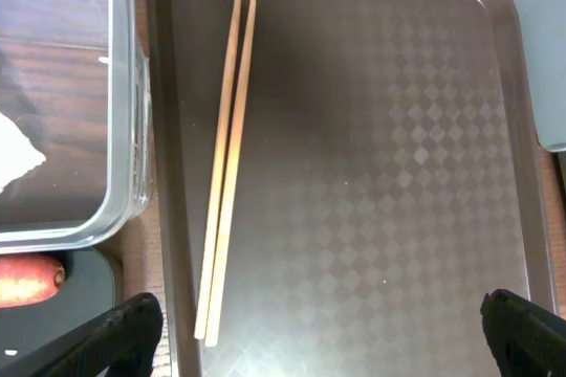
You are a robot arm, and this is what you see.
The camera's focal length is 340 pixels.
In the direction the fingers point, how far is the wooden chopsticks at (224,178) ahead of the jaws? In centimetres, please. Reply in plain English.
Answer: Counting only the direction the gripper points, the wooden chopsticks at (224,178) is ahead of the jaw tips by 13.8 cm.
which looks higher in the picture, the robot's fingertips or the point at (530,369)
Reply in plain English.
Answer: In the picture, the robot's fingertips appear higher than the point at (530,369).
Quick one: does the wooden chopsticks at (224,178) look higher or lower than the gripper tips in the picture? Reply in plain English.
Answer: In the picture, the wooden chopsticks at (224,178) appears higher than the gripper tips.
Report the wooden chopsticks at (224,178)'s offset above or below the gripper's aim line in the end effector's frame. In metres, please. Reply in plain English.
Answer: The gripper's vertical error to the wooden chopsticks at (224,178), expressed in its own frame, is 0.023 m down.
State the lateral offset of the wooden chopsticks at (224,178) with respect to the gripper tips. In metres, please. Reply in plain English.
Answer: Relative to the jaws, the side-to-side position of the wooden chopsticks at (224,178) is 0.066 m to the left.
